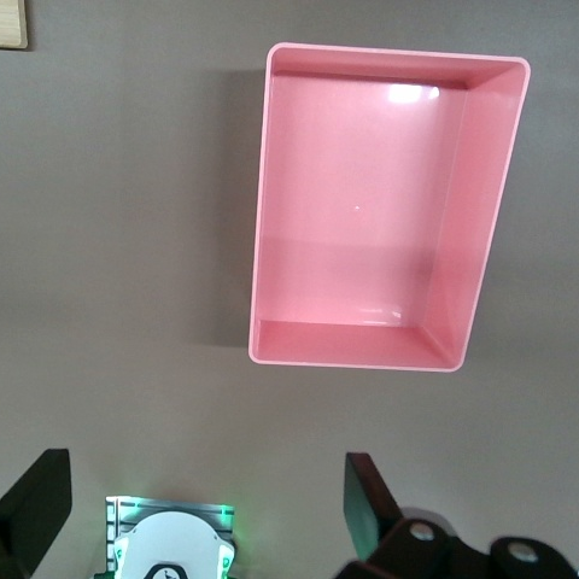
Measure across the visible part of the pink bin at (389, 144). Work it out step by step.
Actual span ≈ 25.2 cm
Opposite edges: (259, 202), (496, 217)
Span in pixels = √((496 − 259)² + (217 − 202)²) = 237 px
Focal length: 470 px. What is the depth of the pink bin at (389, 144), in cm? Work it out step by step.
Depth = focal length × actual span / span in pixels = 470 × 25.2 / 237 = 50.0 cm
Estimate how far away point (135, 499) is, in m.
0.71
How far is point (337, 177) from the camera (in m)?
0.55
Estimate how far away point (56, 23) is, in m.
0.50
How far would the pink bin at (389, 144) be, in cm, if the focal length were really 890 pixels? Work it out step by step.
Depth = focal length × actual span / span in pixels = 890 × 25.2 / 237 = 94.6 cm
